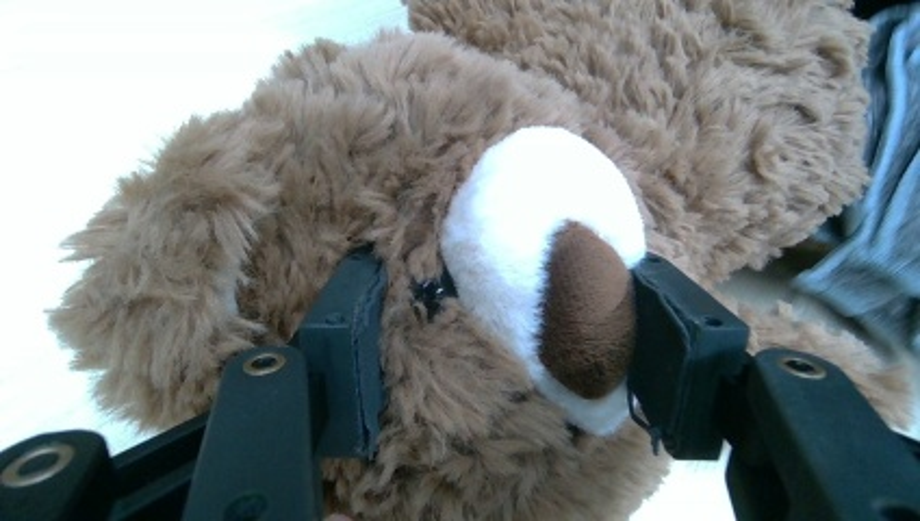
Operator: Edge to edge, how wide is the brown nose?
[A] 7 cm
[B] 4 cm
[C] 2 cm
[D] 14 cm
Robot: C
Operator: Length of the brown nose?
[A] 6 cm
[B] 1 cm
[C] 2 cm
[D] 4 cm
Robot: D
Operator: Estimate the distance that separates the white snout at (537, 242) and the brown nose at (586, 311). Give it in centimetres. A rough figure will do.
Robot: 2 cm.
